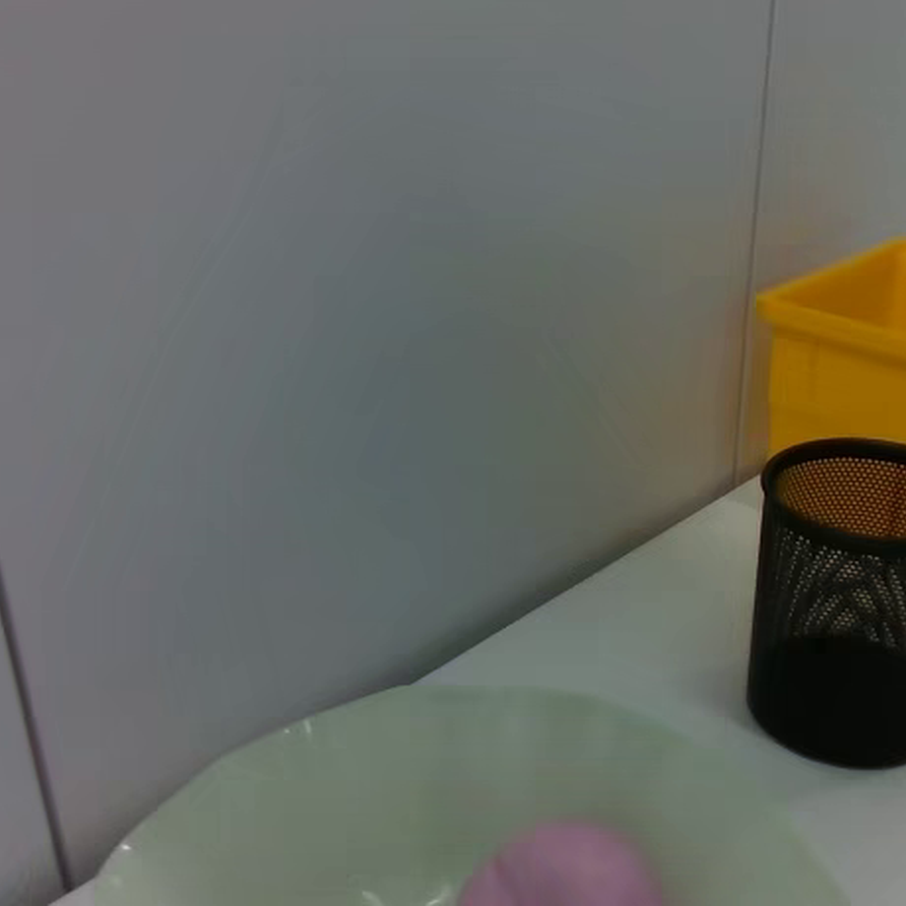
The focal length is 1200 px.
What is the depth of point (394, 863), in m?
0.404
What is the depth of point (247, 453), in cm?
42.2
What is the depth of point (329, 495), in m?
0.457
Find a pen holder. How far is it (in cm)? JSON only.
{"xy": [865, 599], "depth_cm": 43.7}
